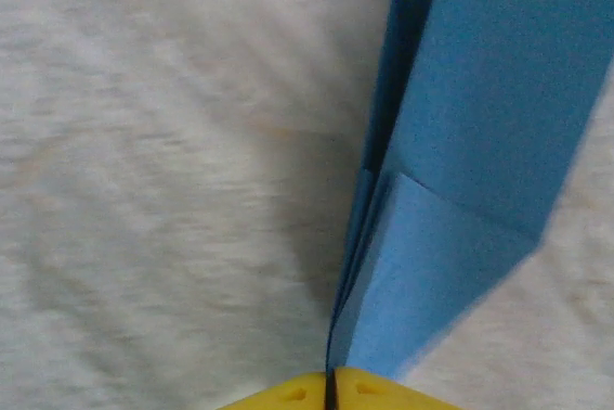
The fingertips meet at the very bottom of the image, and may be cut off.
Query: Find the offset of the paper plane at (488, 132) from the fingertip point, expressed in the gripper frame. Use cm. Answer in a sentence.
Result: Head 5.2 centimetres to the right, 4.2 centimetres up and 7.0 centimetres forward.
